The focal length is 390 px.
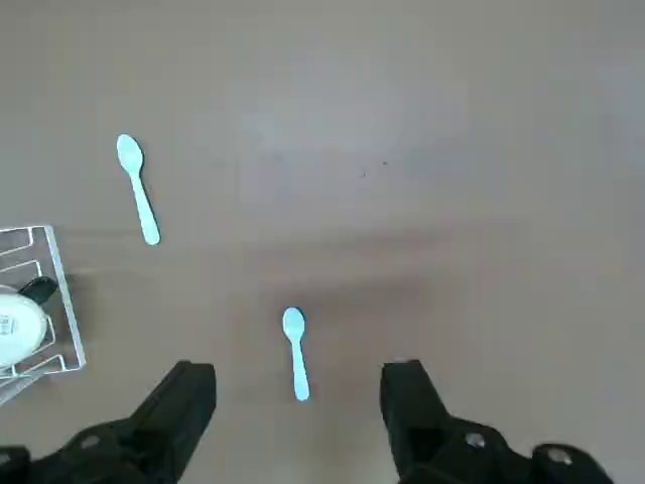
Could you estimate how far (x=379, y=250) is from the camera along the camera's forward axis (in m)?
0.577

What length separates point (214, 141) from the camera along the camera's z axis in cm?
55.1

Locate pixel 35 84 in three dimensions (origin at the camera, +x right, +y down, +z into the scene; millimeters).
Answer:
(-404, -226, 538)

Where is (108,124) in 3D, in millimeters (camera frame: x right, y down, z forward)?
(-307, -172, 547)

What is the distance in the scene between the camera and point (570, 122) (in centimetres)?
54.6

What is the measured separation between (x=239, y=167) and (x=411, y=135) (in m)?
0.249

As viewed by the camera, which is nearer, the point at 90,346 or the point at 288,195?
the point at 288,195

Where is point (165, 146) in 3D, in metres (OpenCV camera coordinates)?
(-0.227, -0.142, 0.552)

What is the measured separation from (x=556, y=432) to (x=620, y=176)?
412mm

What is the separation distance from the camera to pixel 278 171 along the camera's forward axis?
558mm

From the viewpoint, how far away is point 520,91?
21.22 inches

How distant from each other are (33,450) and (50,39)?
630 millimetres

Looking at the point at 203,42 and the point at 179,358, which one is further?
the point at 179,358

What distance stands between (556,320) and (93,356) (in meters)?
0.723

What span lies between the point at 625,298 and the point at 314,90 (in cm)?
56.0

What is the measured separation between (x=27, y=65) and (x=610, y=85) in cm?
80.8

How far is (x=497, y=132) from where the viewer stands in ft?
1.799

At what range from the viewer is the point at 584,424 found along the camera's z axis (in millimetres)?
626

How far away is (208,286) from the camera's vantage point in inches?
23.11

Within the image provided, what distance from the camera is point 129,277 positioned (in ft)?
1.920

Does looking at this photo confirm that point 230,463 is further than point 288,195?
Yes
